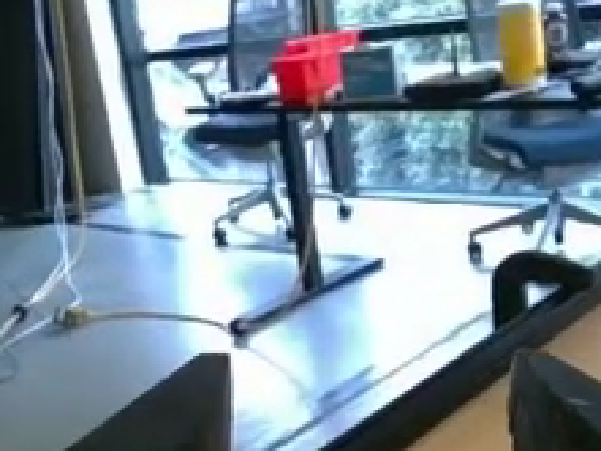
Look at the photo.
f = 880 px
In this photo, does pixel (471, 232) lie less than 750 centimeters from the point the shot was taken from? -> Yes
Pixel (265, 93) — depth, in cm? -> Approx. 252.7 centimeters
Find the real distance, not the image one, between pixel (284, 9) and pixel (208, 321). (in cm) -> Approx. 139.9 centimeters
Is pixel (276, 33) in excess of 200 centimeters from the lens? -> Yes
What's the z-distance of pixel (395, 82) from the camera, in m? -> Approx. 2.138 meters
